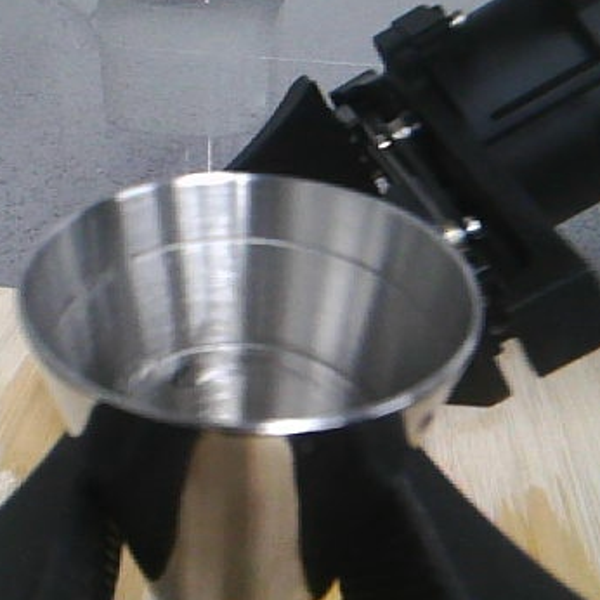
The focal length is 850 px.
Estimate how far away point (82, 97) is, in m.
0.61
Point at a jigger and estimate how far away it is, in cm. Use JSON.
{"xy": [221, 321], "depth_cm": 11.4}
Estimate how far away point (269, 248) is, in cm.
11.2
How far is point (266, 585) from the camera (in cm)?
9.1
